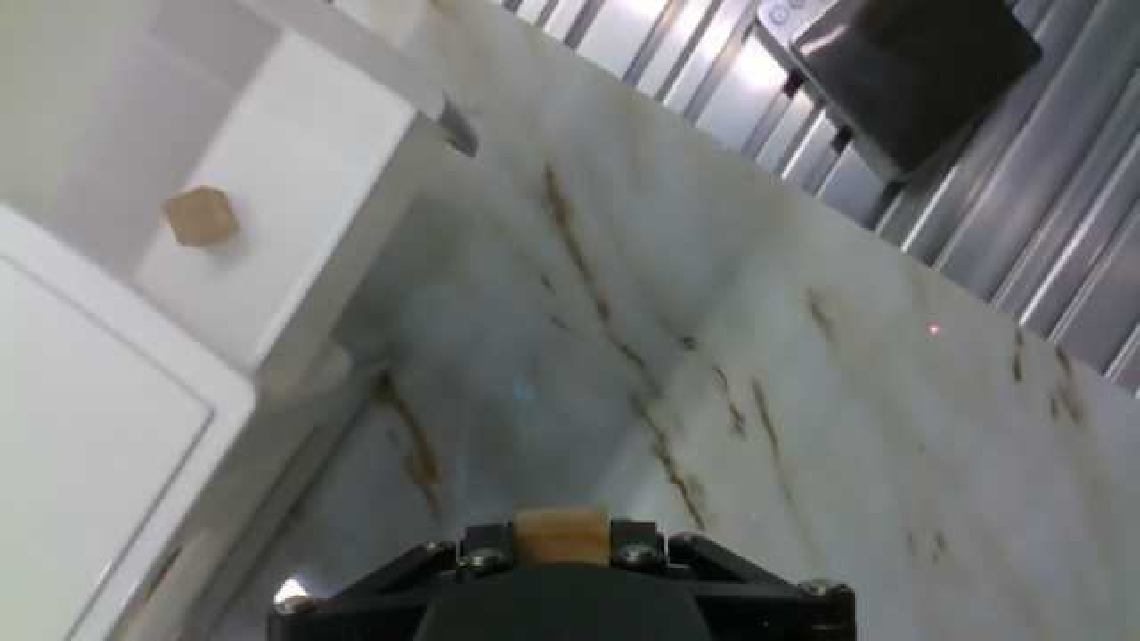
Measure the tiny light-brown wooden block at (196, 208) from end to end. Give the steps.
Physical span: about 2.3 cm
Edges: (189, 190), (211, 243)
Apparent span = sqrt((211 - 189)^2 + (243 - 190)^2) = 57 px
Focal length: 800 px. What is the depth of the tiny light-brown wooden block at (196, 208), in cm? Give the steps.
Distance from the camera = focal length * physical span / apparent span = 800 * 2.3 / 57 = 32.3 cm
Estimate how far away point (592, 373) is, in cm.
46.1
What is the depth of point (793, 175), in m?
0.46
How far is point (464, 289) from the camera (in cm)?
46.0
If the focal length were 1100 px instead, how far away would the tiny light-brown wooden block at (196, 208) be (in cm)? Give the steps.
Distance from the camera = focal length * physical span / apparent span = 1100 * 2.3 / 57 = 44.4 cm
